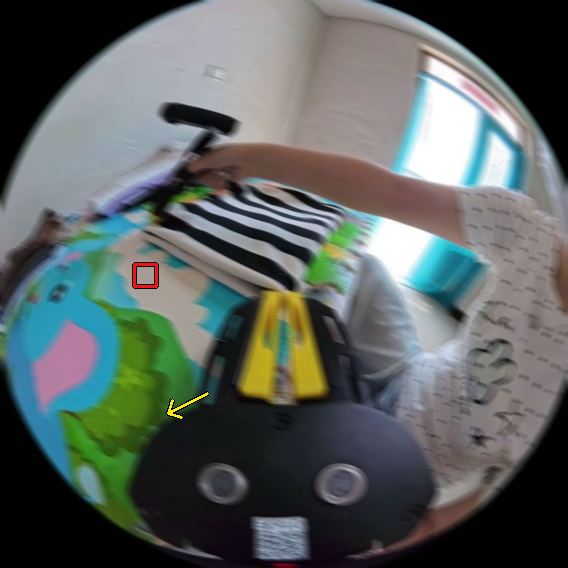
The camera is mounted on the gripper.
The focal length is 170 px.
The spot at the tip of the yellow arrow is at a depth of 4.7 inches.
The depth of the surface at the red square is 9.4 inches.
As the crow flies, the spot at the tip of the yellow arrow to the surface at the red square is 9.3 inches.
